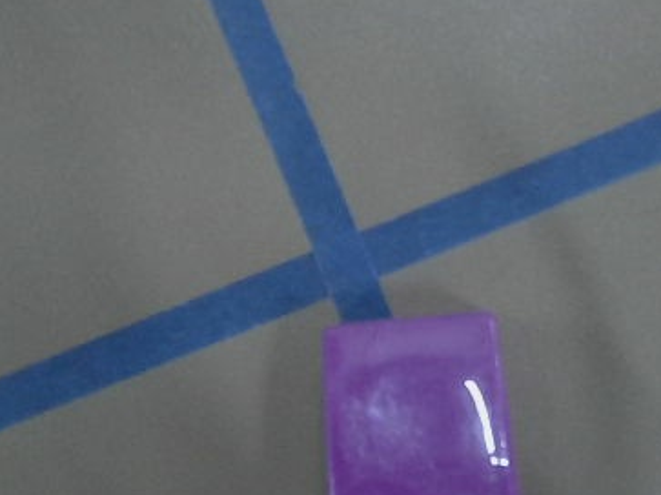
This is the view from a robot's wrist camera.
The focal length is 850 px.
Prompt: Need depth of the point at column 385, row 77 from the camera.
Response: roughly 0.174m

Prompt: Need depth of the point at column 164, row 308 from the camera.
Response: roughly 0.175m

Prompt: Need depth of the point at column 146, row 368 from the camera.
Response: roughly 0.174m

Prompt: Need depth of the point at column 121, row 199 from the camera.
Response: roughly 0.178m

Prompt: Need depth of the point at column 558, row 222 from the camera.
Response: roughly 0.167m

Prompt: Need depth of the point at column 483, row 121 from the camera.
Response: roughly 0.171m

